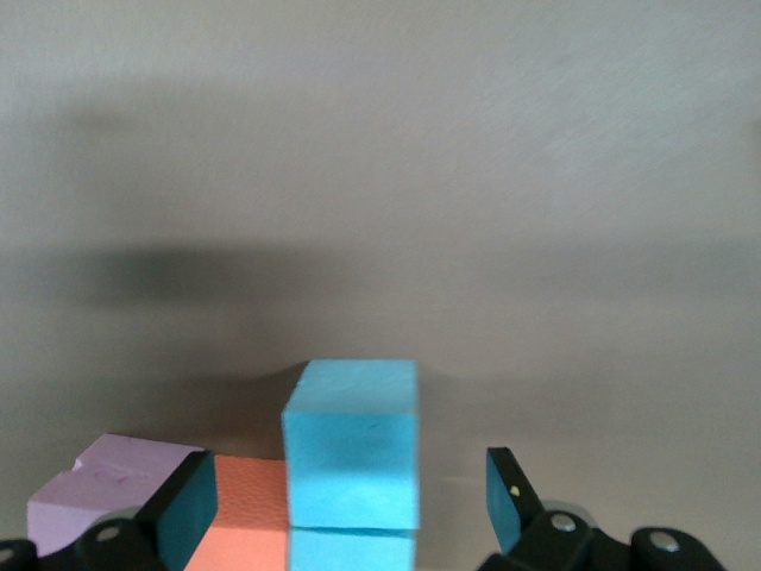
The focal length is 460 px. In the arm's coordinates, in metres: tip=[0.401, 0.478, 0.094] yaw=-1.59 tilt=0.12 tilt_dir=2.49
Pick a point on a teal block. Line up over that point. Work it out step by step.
Teal block: at (350, 415)
Spot straight below the gripper: (362, 412)
Error right in the picture ≈ -0.005 m
Error up in the picture ≈ 0.000 m
Picture right, in the arm's axes = (cos(yaw), sin(yaw)) = (cos(-1.59), sin(-1.59)) = (-0.019, -1.000)
Picture up, in the arm's axes = (-sin(yaw), cos(yaw)) = (1.000, -0.019)
Move = error right × picture right + error up × picture up = -0.005 × (-0.019, -1.000) + 0.000 × (1.000, -0.019) = (0.000, 0.005) m
Goal = tip + move = (0.401, 0.478) + (0.000, 0.005) = (0.401, 0.483) m
Distance to move = √(0.000² + 0.005²) = 0.005 m
Lined up already (within 0.02 m)? 0.005 < 0.02, so yes
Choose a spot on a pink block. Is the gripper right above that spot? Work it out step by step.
Pink block: at (114, 476)
Spot straight below the gripper: (362, 412)
Error right in the picture ≈ -0.132 m
Error up in the picture ≈ -0.052 m
Picture right, in the arm's axes = (cos(yaw), sin(yaw)) = (cos(-1.59), sin(-1.59)) = (-0.019, -1.000)
Picture up, in the arm's axes = (-sin(yaw), cos(yaw)) = (1.000, -0.019)
Move = error right × picture right + error up × picture up = -0.132 × (-0.019, -1.000) + (-0.052) × (1.000, -0.019) = (-0.049, 0.133) m
Goal = tip + move = (0.401, 0.478) + (-0.049, 0.133) = (0.352, 0.611) m
Distance to move = √((-0.049)² + 0.133²) = 0.142 m
Lined up (within 0.02 m)? 0.142 ≥ 0.02, so no
